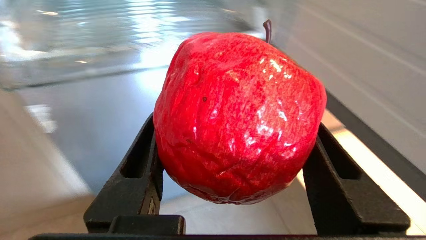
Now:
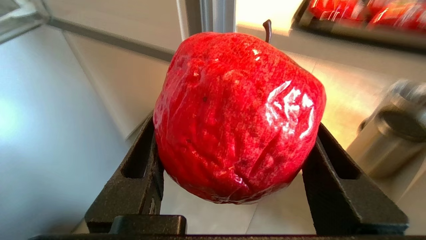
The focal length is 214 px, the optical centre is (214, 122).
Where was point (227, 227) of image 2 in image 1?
[223, 225]
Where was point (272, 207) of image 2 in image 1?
[266, 209]
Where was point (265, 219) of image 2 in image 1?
[259, 220]
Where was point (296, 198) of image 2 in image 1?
[289, 202]
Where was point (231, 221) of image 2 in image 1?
[226, 220]
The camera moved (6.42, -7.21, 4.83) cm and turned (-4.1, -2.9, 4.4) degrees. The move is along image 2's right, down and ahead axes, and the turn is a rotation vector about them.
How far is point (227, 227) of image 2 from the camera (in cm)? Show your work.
Match in image 1: (223, 225)
Lens distortion: small
Corrected for the turn = (223, 225) rotated by (4.1, 2.9, -4.4) degrees = (241, 206)
Parallax in y = 206 − 227 = -21 px
Pixels from centre = 206 − 122 = 84 px
Depth = (focal length × move down − pixels from centre × move ahead) ÷ parallax = (214 × (-7.21) − 84 × 4.83) ÷ (-21) = (-1542.94 − 405.72) ÷ (-21) = -1948.66 ÷ (-21) = 92.8 cm
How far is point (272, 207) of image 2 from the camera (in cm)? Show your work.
Match in image 1: (266, 209)
Lens distortion: small
Corrected for the turn = (266, 209) rotated by (4.1, 2.9, -4.4) degrees = (282, 188)
Parallax in y = 188 − 207 = -19 px
Pixels from centre = 188 − 122 = 66 px
Depth = (focal length × move down − pixels from centre × move ahead) ÷ parallax = (214 × (-7.21) − 66 × 4.83) ÷ (-19) = (-1542.94 − 318.78) ÷ (-19) = -1861.72 ÷ (-19) = 98.0 cm
